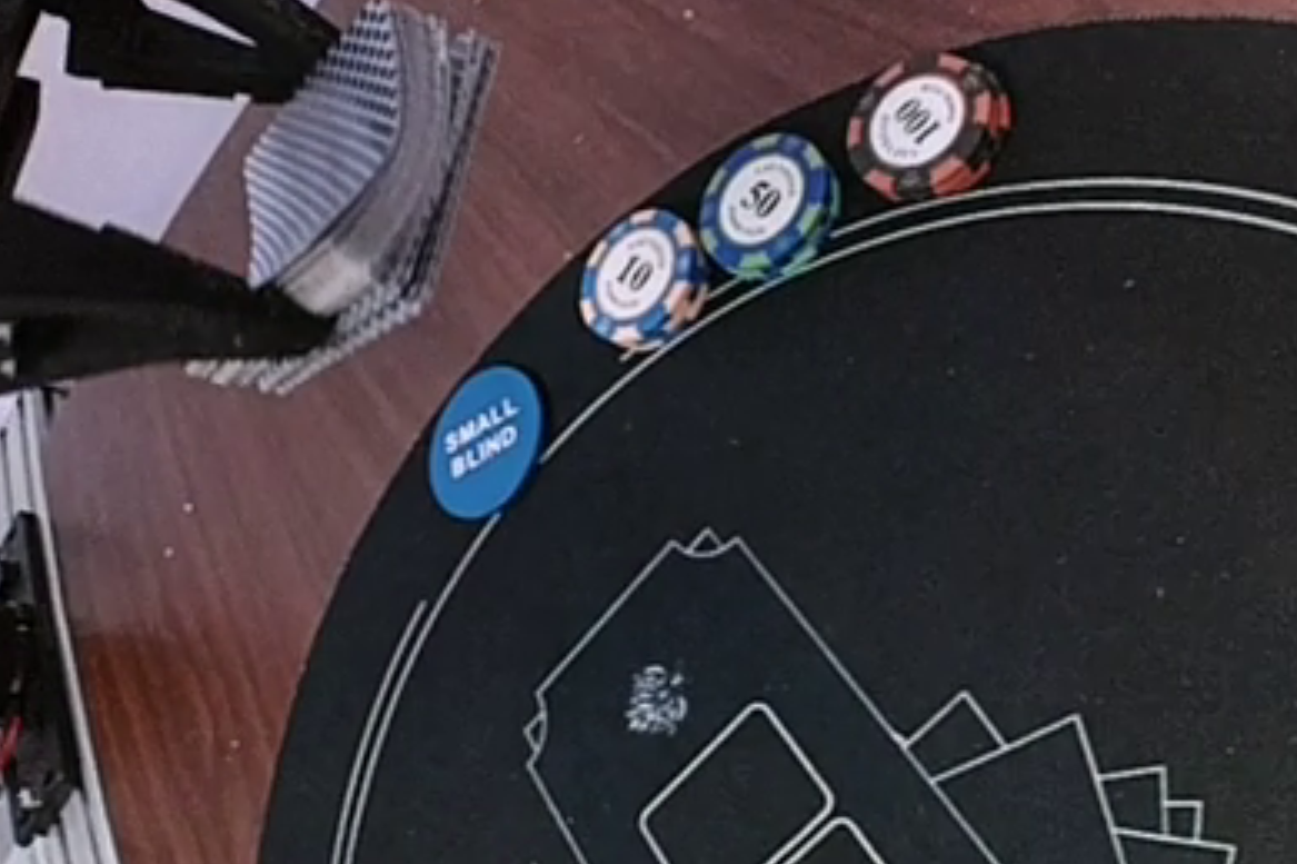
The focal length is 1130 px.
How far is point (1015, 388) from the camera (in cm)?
24.0
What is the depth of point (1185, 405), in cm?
21.3
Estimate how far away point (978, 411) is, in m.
0.245
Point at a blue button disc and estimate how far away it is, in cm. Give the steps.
Position in the image: (488, 435)
Edge pixels: (447, 509), (526, 377)
Size in the image = √((526 - 447)² + (509 - 377)²) = 154 px
True size ≈ 4.7 cm
Distance = focal length × true size / size in the image = 1130 × 4.7 / 154 = 34.5 cm
